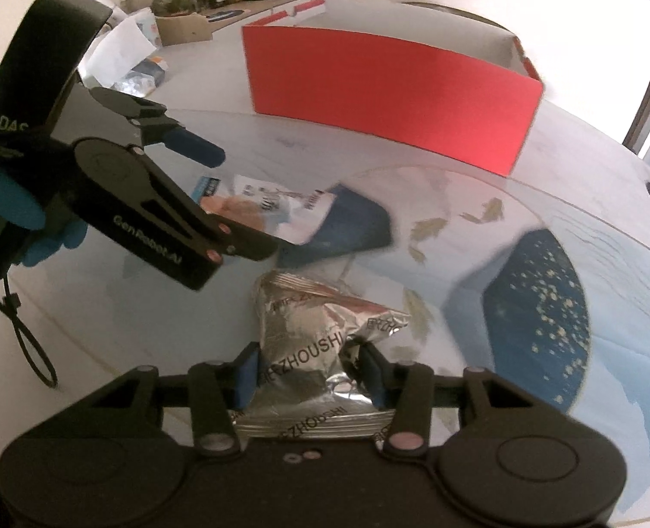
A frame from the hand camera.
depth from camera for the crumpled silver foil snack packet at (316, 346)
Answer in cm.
12.1 cm.
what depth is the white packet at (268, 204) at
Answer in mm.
224 mm.
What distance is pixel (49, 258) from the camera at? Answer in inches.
8.8 in.
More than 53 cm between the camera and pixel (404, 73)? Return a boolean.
False
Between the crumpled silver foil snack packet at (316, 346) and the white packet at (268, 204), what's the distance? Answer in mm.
132 mm.
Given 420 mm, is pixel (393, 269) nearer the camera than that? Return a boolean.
True
